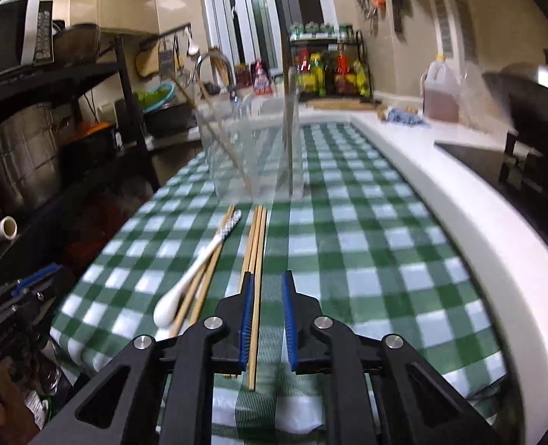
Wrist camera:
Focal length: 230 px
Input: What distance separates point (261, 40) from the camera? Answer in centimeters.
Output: 109.2 cm
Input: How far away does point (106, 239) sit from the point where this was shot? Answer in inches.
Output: 27.3 in
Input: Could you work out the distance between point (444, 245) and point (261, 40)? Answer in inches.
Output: 57.5 in
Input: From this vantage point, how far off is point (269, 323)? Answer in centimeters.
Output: 18.2 cm
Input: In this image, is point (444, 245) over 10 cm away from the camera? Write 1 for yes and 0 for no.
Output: 1
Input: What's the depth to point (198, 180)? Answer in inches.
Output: 18.7 in
